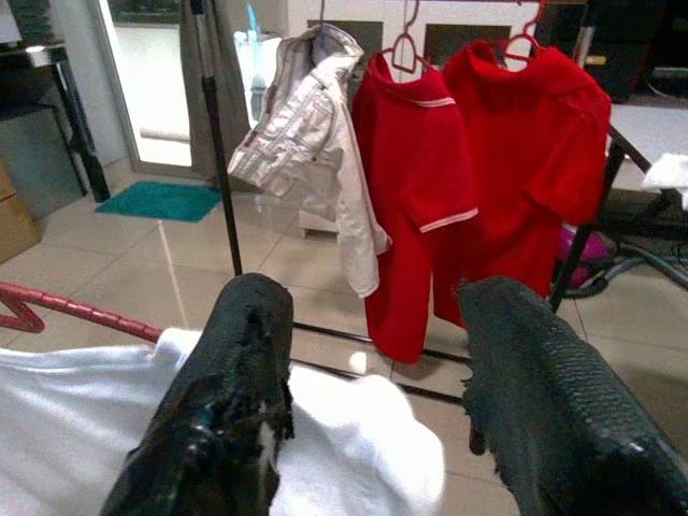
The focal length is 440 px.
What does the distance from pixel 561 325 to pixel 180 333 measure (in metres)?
0.152

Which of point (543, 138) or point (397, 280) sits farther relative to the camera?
point (397, 280)

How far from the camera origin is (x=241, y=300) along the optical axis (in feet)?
0.264

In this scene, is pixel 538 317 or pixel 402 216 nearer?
pixel 538 317

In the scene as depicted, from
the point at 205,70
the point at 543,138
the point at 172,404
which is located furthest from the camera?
the point at 205,70

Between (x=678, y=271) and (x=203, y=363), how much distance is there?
1.674 metres

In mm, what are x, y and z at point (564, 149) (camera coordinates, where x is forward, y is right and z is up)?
(639, 327, 156)

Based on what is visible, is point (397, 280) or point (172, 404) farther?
point (397, 280)

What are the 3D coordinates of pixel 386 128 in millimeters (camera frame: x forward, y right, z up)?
(776, 74, 227)

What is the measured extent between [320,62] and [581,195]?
46.2cm

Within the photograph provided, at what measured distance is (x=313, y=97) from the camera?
0.707 metres

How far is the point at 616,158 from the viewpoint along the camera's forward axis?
68.8 centimetres

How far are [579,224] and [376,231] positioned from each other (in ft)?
1.119

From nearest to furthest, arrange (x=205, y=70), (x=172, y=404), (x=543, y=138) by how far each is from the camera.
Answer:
(x=172, y=404)
(x=543, y=138)
(x=205, y=70)

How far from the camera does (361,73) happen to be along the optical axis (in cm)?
81.4

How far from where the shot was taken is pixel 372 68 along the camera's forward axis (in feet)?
2.536

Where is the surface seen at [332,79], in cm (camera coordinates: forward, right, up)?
(69.8, -2.1, 28.5)

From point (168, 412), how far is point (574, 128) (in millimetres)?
700

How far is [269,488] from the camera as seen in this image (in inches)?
2.66

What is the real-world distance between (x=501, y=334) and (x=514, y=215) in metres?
0.721

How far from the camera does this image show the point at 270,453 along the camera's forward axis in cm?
6.7

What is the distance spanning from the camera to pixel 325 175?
77.5 centimetres

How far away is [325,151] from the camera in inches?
28.74
